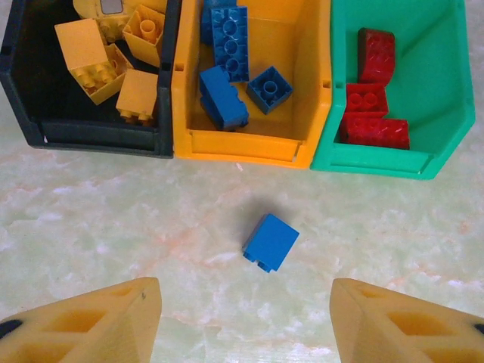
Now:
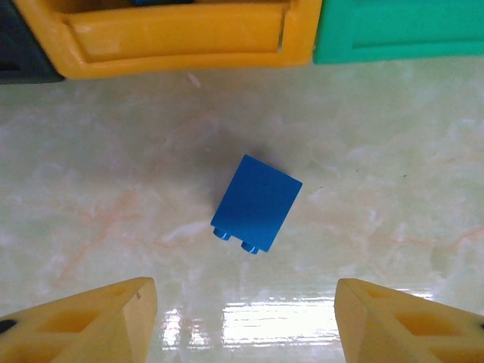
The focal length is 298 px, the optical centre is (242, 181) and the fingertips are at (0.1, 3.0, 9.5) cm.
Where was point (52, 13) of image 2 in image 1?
[186, 129]
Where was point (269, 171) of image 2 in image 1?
[282, 223]
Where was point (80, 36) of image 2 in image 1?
[194, 140]
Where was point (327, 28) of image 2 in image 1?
[319, 154]
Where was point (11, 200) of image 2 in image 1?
[112, 223]
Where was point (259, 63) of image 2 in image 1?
[282, 165]
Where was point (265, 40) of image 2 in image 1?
[287, 155]
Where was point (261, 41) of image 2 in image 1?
[284, 155]
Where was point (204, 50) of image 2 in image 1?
[254, 155]
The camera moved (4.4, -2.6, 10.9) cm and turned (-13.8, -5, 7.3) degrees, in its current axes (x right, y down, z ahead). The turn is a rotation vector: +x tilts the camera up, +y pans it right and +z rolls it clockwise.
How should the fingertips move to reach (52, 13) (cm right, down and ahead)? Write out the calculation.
Match in image 1: (186, 129)
Lens distortion: small
Without the rotation = (186, 129) rotated by (13.8, 5, -7.3) degrees = (198, 58)
Shift in x = 198 - 52 = 146 px
Pixels from centre = 198 - 242 = -44 px
Depth = (focal length * move right - pixels from centre * move ahead) / shift = (298 * 4.4 - (-44) * 10.9) / 146 = (1311.2 - (-479.6)) / 146 = 1790.8 / 146 = 12.3 cm
Right of the camera = (x - centre x) * depth / focal length = (52 - 242) * 12.3 / 298 = -7.8 cm
Down from the camera = (y - centre y) * depth / focal length = (13 - 181) * 12.3 / 298 = -6.9 cm
From the fingertips = (right, down, depth) - fingertips = (-7.8, -6.9, 12.3) - (0.1, 3.0, 9.5) = (-7.9, -9.9, 2.8) cm
Between the fingers? no
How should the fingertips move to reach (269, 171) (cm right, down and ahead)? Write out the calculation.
Match in image 1: (282, 223)
Lens distortion: small
Without the rotation = (282, 223) rotated by (13.8, 5, -7.3) degrees = (309, 144)
Shift in x = 309 - 269 = 40 px
Pixels from centre = 309 - 242 = 67 px
Depth = (focal length * move right - pixels from centre * move ahead) / shift = (298 * 4.4 - 67 * 10.9) / 40 = (1311.2 - 730.3) / 40 = 580.9 / 40 = 14.5 cm
Right of the camera = (x - centre x) * depth / focal length = (269 - 242) * 14.5 / 298 = 1.3 cm
Down from the camera = (y - centre y) * depth / focal length = (171 - 181) * 14.5 / 298 = -0.5 cm
From the fingertips = (right, down, depth) - fingertips = (1.3, -0.5, 14.5) - (0.1, 3.0, 9.5) = (1.2, -3.5, 5.0) cm
Between the fingers? no
